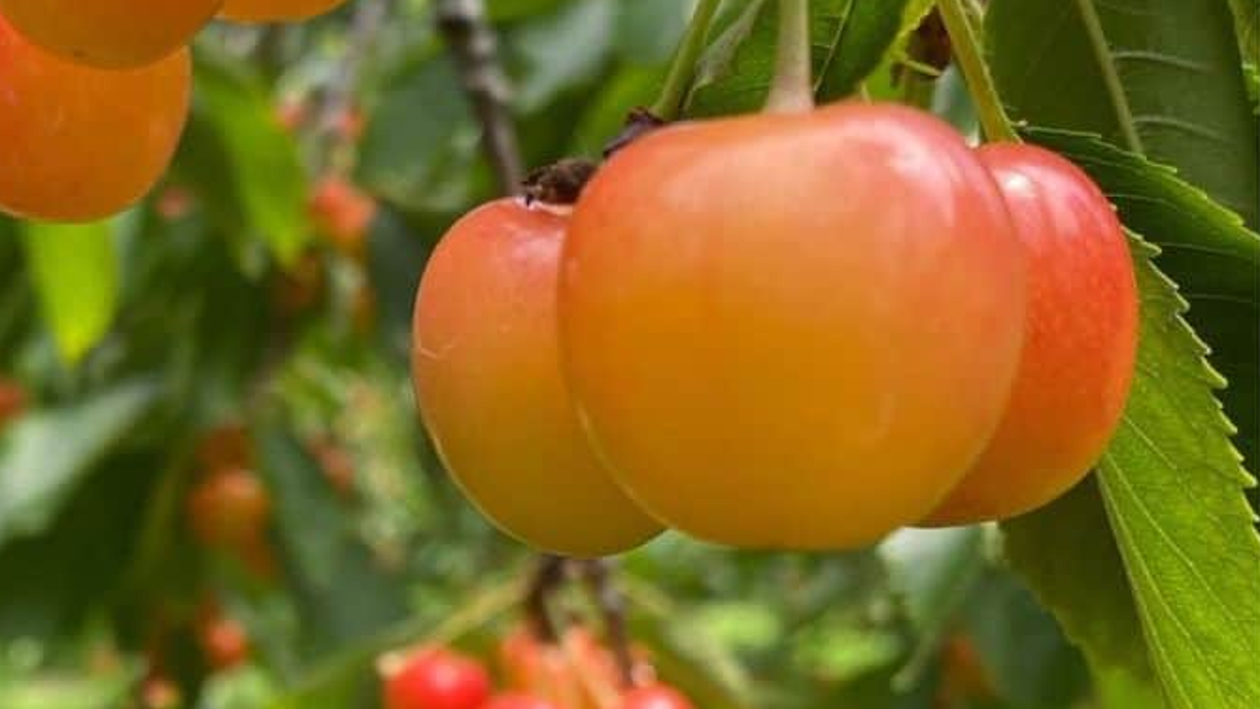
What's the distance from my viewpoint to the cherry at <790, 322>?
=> 6.6 inches.
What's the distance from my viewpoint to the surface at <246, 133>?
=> 16.1 inches.
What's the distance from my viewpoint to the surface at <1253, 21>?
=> 8.2 inches.
